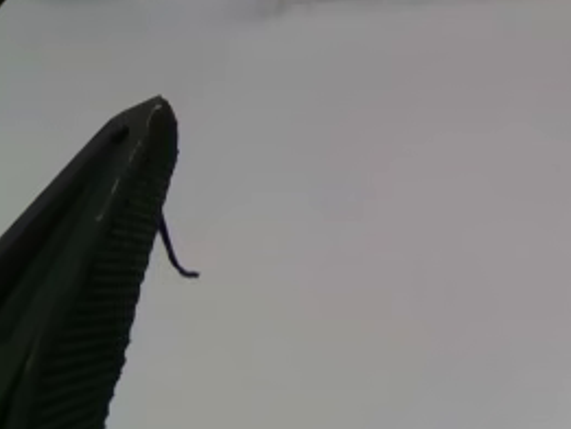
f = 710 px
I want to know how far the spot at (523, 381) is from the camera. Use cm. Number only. 24.7
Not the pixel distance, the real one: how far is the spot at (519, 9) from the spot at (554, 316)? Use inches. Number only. 9.0
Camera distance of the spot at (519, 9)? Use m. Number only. 0.414
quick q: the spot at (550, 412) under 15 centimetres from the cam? No
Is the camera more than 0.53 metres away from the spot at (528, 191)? No
